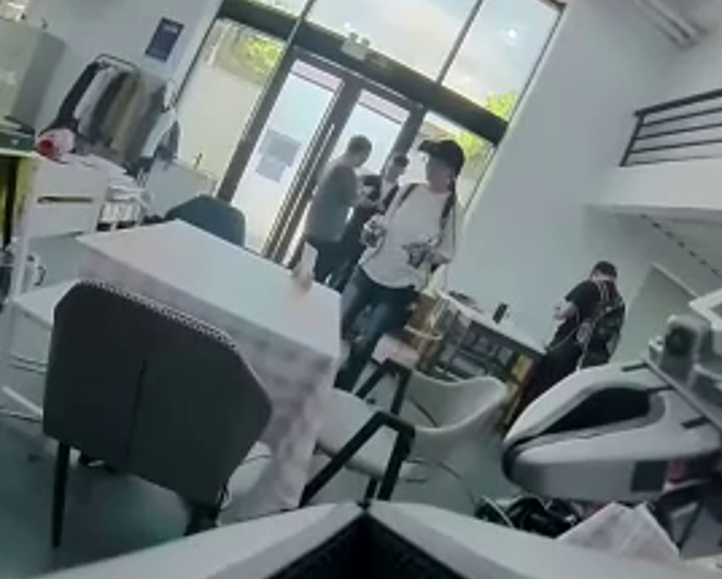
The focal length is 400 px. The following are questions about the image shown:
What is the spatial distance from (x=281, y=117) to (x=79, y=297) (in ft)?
13.782

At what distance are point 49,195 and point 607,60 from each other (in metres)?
5.300

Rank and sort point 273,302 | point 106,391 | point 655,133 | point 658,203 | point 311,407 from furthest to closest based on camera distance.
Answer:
point 655,133
point 658,203
point 273,302
point 311,407
point 106,391

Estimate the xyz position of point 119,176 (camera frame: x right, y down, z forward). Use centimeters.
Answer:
(-216.9, -103.9, 331.7)

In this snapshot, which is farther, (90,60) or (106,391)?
(90,60)

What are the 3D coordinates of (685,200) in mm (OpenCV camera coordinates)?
(2673, -764, 2808)

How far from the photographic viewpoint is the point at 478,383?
1.299 meters

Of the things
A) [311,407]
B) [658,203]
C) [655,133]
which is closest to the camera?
[311,407]

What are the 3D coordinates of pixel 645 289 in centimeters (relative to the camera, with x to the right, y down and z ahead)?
(341.5, -3.0, 430.8)

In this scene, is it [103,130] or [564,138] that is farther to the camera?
[564,138]

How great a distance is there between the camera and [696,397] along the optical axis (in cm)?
17.7

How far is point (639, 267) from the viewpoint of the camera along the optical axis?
4307 mm

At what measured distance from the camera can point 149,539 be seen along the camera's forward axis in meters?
0.995

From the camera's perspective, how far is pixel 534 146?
413.2 cm

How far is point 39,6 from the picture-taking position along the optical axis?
360.3 cm

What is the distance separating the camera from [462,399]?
4.265 ft

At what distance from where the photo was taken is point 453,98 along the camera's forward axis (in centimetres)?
420.7

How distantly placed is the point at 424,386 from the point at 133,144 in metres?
3.715

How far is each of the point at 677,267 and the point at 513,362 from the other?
2821 mm

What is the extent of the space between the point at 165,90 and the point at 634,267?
5.507 m

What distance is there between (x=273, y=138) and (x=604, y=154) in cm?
371.8

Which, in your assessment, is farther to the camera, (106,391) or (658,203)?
(658,203)

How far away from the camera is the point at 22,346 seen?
143.9 centimetres
